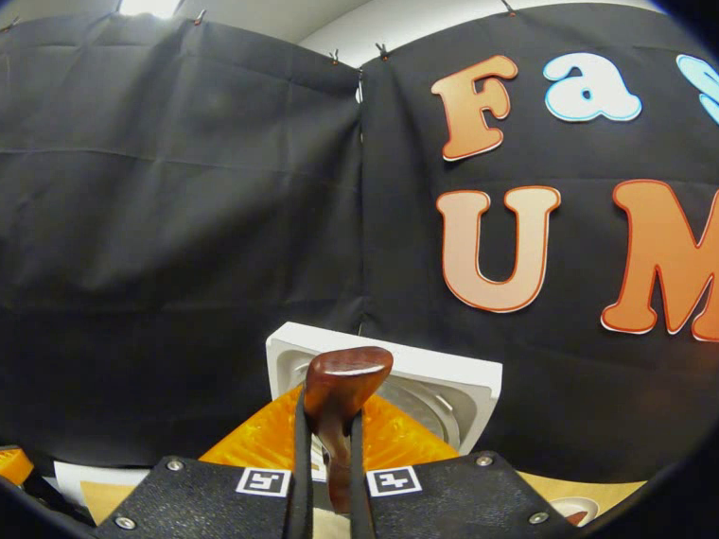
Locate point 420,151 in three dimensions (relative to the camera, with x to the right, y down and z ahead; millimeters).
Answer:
(184, -381, 808)

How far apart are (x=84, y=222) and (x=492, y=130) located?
1.033 m

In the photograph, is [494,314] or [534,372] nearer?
[534,372]

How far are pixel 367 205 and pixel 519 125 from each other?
60.2 centimetres

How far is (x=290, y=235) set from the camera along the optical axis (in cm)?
94.0

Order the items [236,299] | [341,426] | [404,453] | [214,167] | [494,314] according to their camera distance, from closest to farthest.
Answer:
[404,453] → [341,426] → [494,314] → [214,167] → [236,299]

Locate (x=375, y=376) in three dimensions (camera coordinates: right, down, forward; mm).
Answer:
(6, 42, 100)

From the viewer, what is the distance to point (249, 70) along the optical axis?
0.753 meters

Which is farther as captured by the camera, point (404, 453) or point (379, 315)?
point (379, 315)

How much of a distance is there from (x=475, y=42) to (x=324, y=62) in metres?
0.648

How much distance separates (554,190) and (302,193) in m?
0.736

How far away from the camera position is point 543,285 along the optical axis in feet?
1.751

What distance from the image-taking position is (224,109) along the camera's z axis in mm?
726

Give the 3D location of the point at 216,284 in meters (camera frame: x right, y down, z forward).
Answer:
(-0.406, 0.052, 0.798)

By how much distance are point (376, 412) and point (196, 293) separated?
79.2 centimetres

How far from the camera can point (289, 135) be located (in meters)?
0.890

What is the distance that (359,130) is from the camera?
3.515ft

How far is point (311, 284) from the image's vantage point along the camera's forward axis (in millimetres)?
1005

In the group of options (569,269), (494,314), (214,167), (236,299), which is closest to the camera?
(569,269)

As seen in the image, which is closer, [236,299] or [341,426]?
[341,426]

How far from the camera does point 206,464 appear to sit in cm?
6.1

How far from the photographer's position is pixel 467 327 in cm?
68.7

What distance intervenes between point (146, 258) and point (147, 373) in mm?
364
